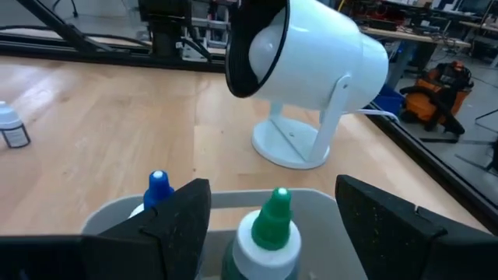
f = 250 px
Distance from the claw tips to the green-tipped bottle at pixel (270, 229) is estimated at 2.1 centimetres.
